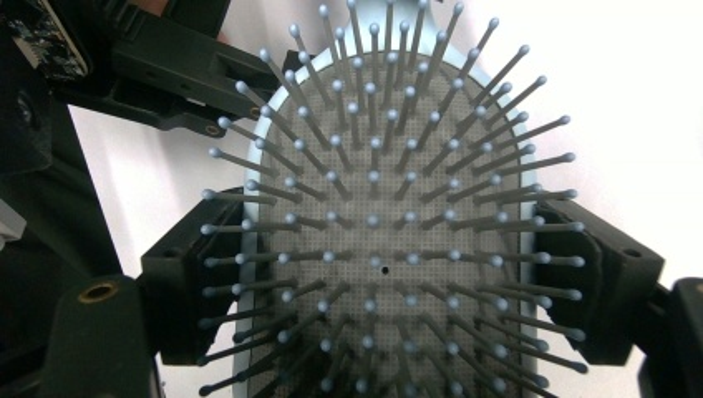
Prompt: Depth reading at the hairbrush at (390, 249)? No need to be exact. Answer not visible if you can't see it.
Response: 8cm

